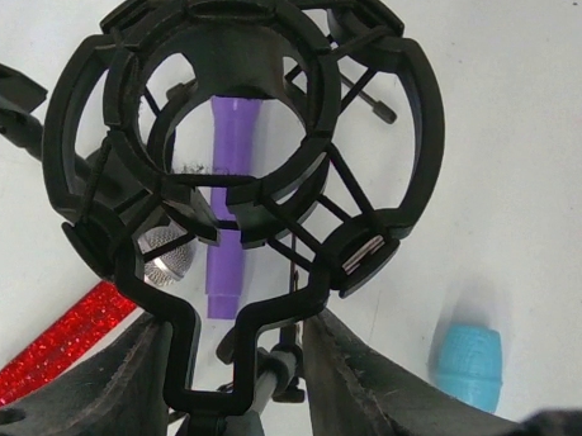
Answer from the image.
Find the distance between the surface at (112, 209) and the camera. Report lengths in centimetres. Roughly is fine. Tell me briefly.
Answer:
Seen from the camera, the surface at (112, 209) lies at a depth of 12cm.
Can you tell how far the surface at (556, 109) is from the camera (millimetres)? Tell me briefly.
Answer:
Seen from the camera, the surface at (556, 109) lies at a depth of 472mm.
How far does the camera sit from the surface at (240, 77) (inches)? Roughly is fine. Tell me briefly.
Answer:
The estimated depth of the surface at (240, 77) from the camera is 6in.
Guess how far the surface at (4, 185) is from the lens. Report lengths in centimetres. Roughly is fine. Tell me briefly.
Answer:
Looking through the camera, the surface at (4, 185) is about 54cm away.
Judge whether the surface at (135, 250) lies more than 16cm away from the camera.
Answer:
No.
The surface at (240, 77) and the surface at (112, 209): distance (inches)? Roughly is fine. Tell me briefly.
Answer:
The direct distance between the surface at (240, 77) and the surface at (112, 209) works out to 2in.
